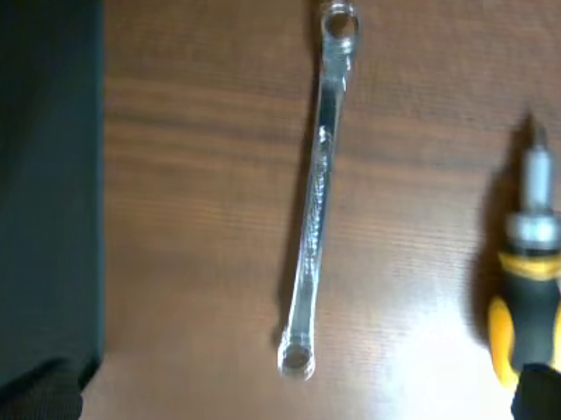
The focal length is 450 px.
1. Point (75, 394) vs point (411, 164): is the first one farther from the camera? Reply YES or NO.
NO
2. So how far away from us is the slim silver wrench near (317, 180) in this picture (centimeters)? Leave out the unit.
19.7
3. what's the gap in depth from the yellow-and-black screwdriver near (529, 298) to point (261, 325)
Give it in centimeters. Leave out the unit.
3.9
4. Please determine how far apart point (476, 200) and the slim silver wrench near (317, 180) are. Give it in centimeters. Leave out the unit.
7.1
